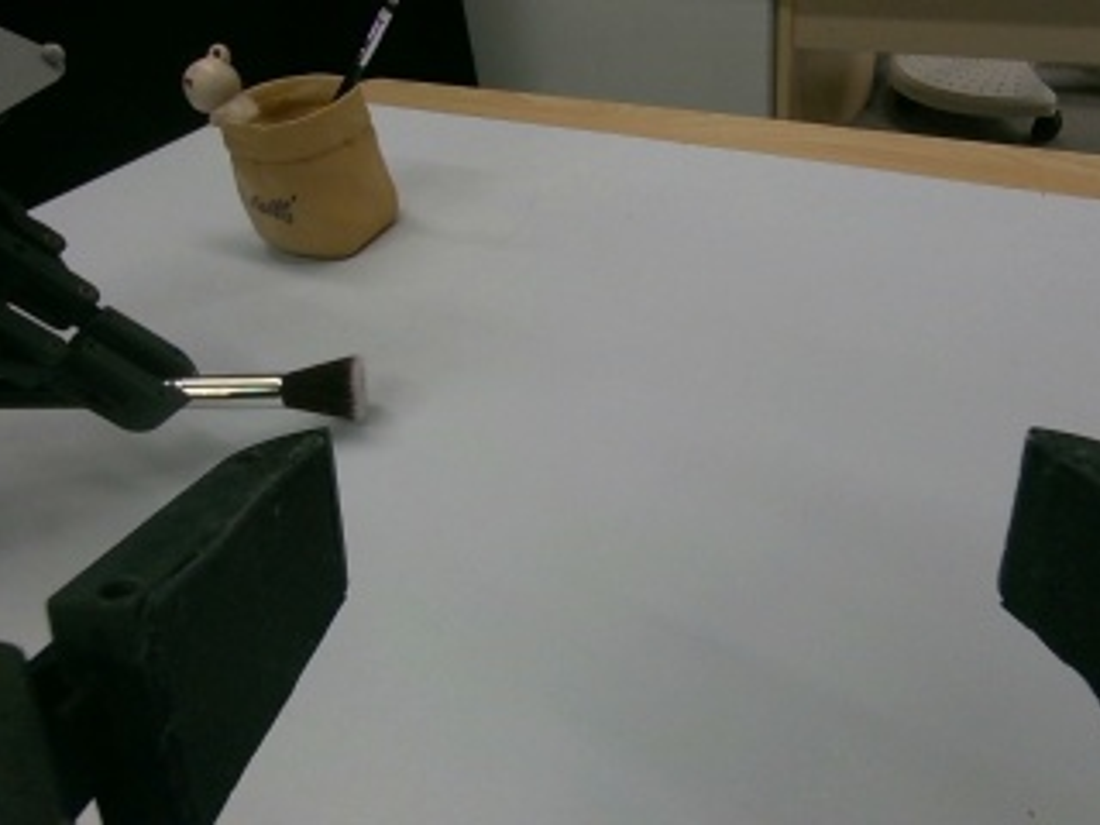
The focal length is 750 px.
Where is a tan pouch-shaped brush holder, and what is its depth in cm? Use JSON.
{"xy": [314, 180], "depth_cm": 38.0}
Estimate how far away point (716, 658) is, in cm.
21.0
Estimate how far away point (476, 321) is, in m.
0.35
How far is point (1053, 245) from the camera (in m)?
0.33
